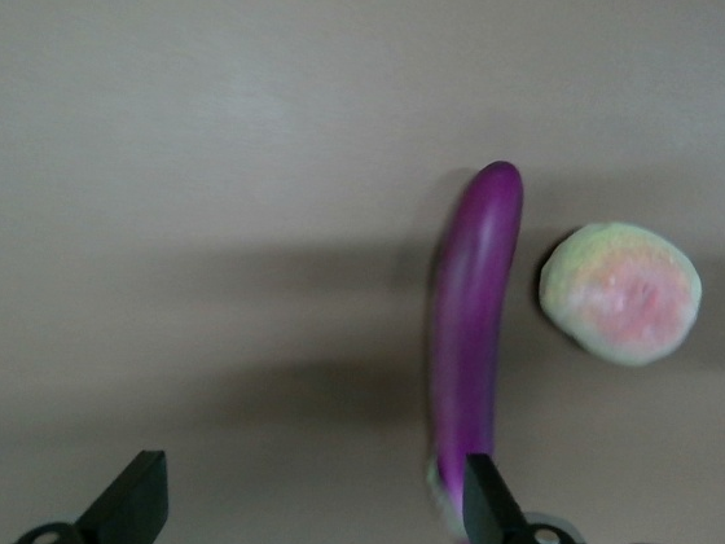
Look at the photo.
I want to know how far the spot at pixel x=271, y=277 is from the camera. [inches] About 11.5in
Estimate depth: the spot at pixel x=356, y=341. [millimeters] About 305mm
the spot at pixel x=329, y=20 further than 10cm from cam Yes
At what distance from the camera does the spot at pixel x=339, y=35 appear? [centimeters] About 27.3cm
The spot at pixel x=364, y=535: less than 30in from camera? Yes
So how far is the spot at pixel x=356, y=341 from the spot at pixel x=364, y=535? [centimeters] About 13.5cm
